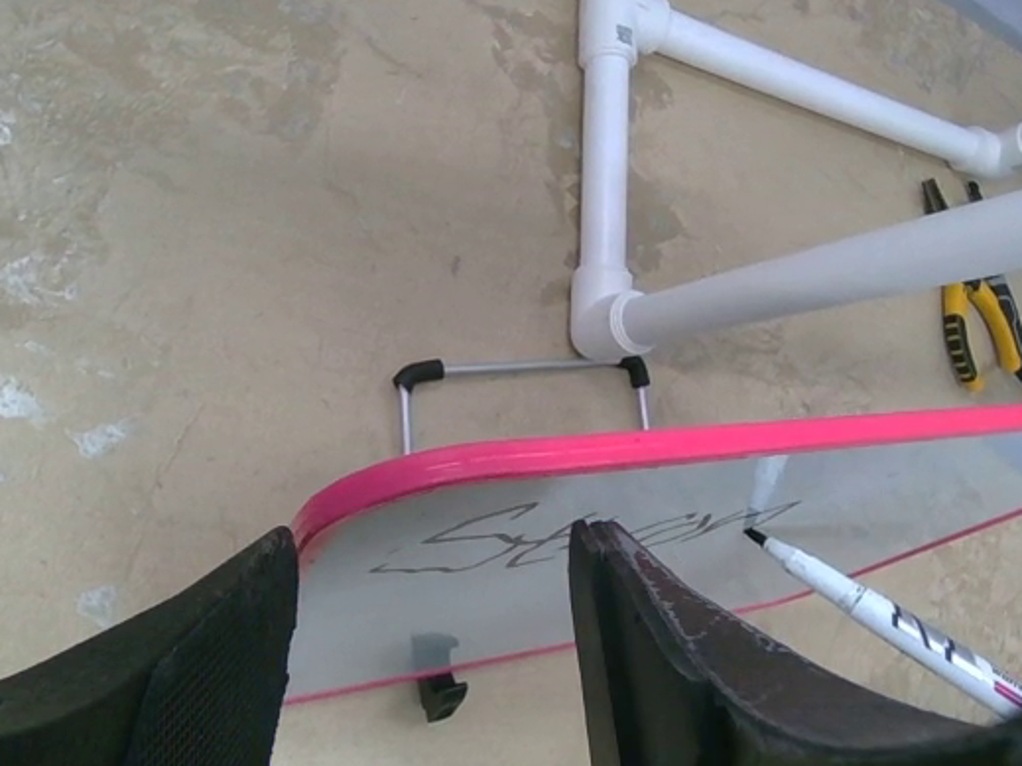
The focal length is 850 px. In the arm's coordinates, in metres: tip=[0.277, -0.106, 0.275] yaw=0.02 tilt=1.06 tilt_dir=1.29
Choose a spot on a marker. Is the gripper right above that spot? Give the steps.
Marker: at (894, 625)
Where the gripper would land: (426, 532)
Gap right in the image ≈ 0.139 m
Gap up in the image ≈ -0.025 m
Image right, in the arm's axes = (cos(yaw), sin(yaw)) = (cos(0.02), sin(0.02)) = (1.000, 0.020)
Image up, in the arm's axes = (-sin(yaw), cos(yaw)) = (-0.020, 1.000)
Move = gap right × image right + gap up × image up = 0.139 × (1.000, 0.020) + (-0.025) × (-0.020, 1.000) = (0.140, -0.022) m
Target = tip + move = (0.277, -0.106) + (0.140, -0.022) = (0.417, -0.128) m
Length of the move = √(0.140² + (-0.022)²) = 0.142 m
Lined up (within 0.02 m)? 0.142 ≥ 0.02, so no
